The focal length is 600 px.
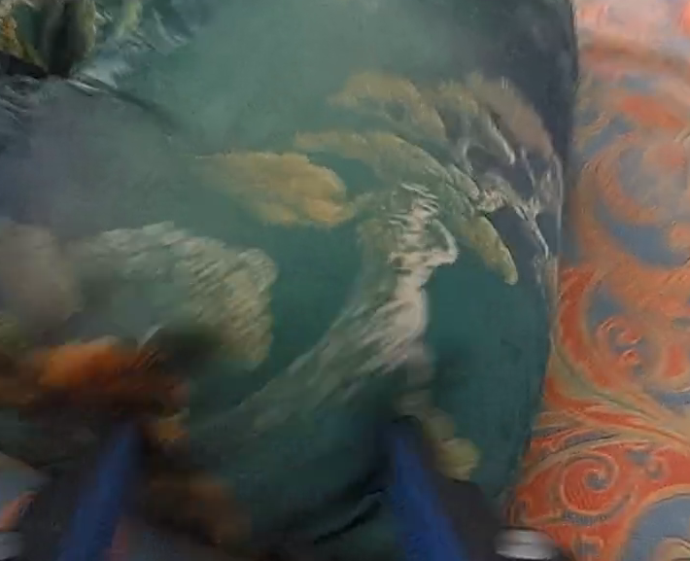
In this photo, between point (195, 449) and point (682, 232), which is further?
point (682, 232)

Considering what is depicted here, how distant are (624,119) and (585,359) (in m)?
0.17

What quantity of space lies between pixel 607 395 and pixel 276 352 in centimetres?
11.0

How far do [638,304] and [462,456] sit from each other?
0.11 m

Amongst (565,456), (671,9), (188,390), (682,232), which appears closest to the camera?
(188,390)

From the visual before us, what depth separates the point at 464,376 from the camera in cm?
12.8

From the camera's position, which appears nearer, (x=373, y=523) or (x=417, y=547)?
(x=417, y=547)

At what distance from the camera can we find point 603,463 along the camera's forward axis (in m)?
0.15

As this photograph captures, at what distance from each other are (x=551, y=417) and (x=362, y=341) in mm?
77

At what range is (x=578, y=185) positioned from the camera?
0.805ft

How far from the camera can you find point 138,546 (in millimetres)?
131

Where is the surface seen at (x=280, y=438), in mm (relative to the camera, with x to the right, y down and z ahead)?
(-12, 31, 117)

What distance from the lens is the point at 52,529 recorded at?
0.07m

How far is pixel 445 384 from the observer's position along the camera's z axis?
0.13 meters

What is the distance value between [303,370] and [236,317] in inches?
0.67

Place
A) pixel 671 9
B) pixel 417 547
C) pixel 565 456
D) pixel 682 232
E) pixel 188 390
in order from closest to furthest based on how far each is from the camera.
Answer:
pixel 417 547 → pixel 188 390 → pixel 565 456 → pixel 682 232 → pixel 671 9

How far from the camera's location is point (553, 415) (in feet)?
0.54

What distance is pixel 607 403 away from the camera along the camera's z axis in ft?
0.55

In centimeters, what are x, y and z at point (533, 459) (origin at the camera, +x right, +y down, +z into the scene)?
(5.3, 4.8, 15.5)

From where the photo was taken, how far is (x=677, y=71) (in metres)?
0.35

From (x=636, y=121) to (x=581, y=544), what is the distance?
0.771 ft

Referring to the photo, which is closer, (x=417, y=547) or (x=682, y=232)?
(x=417, y=547)

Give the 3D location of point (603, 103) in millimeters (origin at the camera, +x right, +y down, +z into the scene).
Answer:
(144, -94, 297)
